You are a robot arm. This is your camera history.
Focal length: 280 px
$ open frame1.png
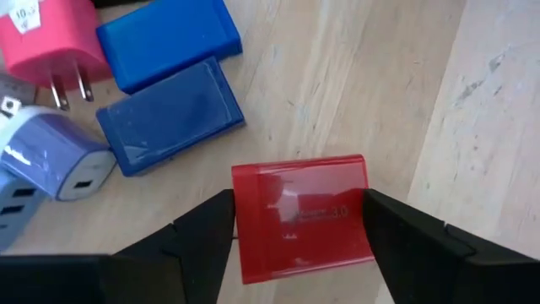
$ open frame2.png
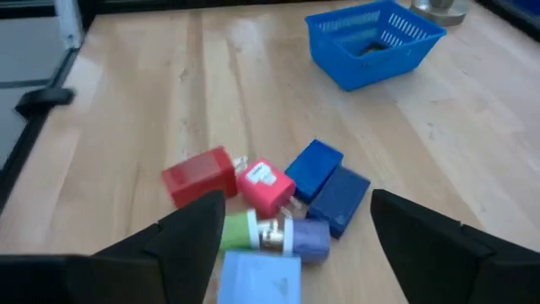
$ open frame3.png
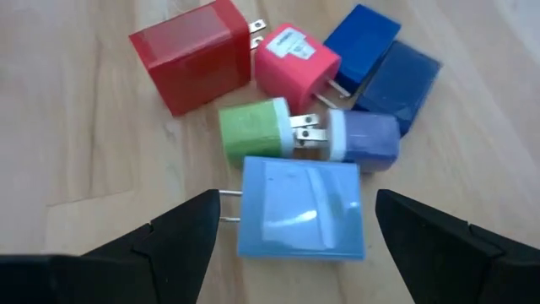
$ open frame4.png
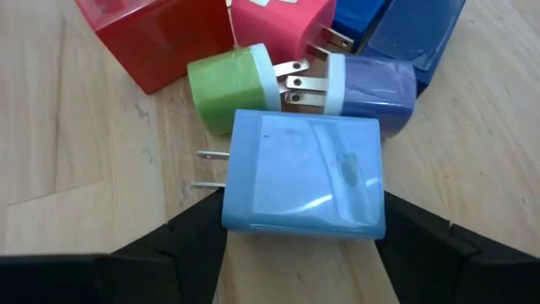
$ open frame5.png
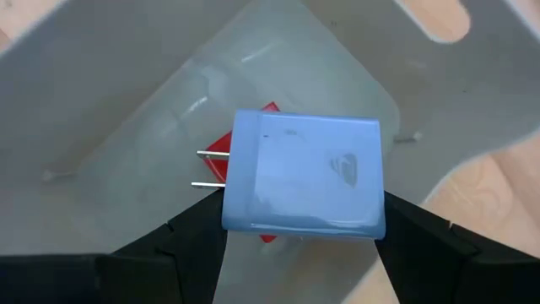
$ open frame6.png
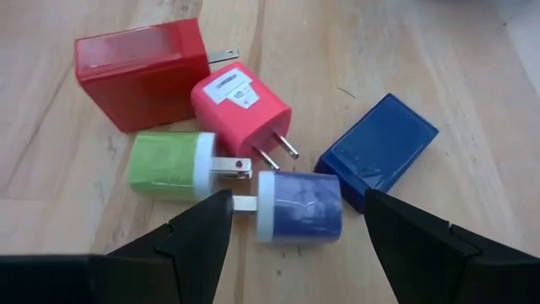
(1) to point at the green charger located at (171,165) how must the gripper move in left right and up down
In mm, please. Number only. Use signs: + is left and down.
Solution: [51, -12]
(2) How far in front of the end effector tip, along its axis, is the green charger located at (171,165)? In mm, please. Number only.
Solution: 6
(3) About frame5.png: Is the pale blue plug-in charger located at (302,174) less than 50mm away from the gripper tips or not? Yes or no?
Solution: yes
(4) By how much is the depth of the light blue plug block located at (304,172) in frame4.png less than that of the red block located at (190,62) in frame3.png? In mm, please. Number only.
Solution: 39
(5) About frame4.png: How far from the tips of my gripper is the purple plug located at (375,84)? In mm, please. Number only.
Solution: 53
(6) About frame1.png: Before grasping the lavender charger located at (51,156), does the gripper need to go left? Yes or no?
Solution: yes
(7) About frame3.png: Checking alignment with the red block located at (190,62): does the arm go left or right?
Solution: left
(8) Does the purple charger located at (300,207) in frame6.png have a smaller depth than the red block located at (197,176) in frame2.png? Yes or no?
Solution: yes
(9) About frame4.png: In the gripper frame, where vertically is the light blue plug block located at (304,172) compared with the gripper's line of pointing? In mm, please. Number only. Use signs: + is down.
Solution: -18
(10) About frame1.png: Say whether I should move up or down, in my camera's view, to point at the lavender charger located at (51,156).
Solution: up
